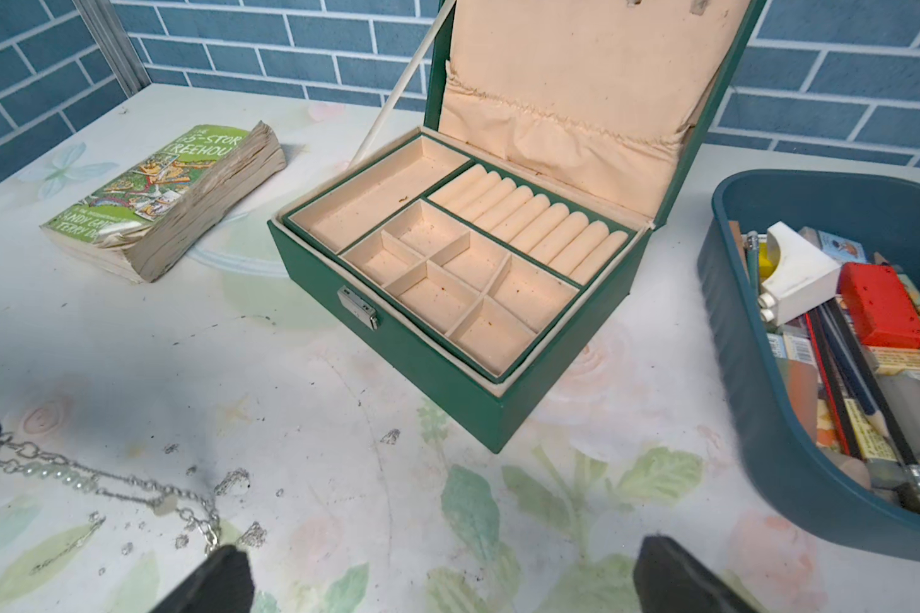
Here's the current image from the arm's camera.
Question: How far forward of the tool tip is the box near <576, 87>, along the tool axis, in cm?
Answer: 30.4

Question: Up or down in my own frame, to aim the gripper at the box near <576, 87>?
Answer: up

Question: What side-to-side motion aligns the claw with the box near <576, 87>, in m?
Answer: 0.107 to the right

